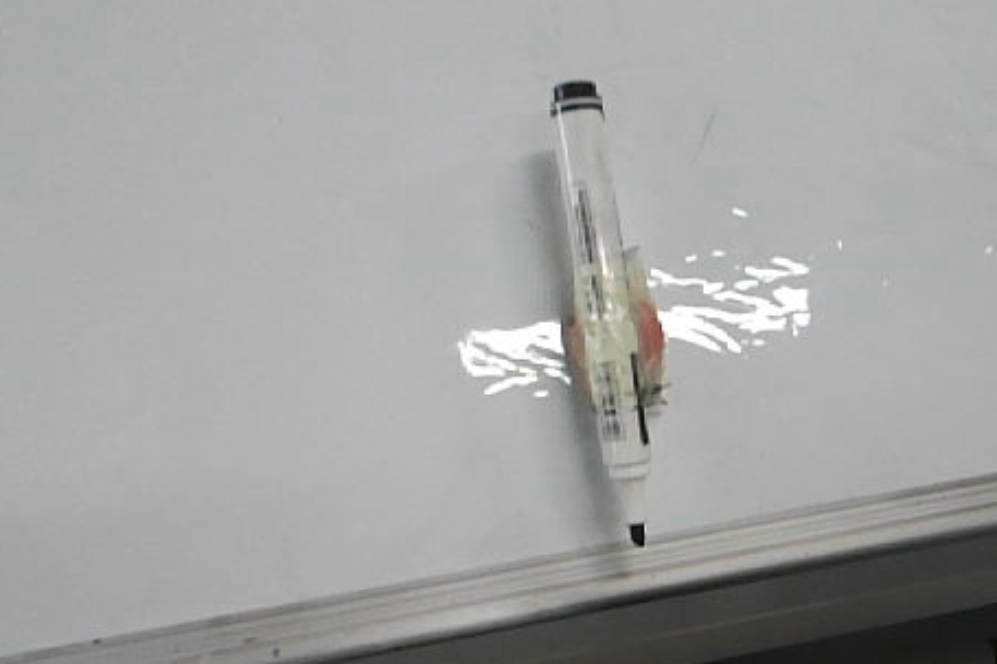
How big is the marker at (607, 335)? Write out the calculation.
Real size: about 13.6 cm
Endpoints: (568, 82), (641, 547)
Size in pixels = sqrt((641 - 568)^2 + (547 - 82)^2) = 471 px
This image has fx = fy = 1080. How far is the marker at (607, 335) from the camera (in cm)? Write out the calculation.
Distance from the camera = focal length * real size / size in pixels = 1080 * 13.6 / 471 = 31.2 cm
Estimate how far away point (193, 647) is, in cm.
31.1
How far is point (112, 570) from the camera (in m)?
0.31
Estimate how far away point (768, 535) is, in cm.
34.9
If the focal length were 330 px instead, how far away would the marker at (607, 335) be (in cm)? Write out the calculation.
Distance from the camera = focal length * real size / size in pixels = 330 * 13.6 / 471 = 9.5 cm
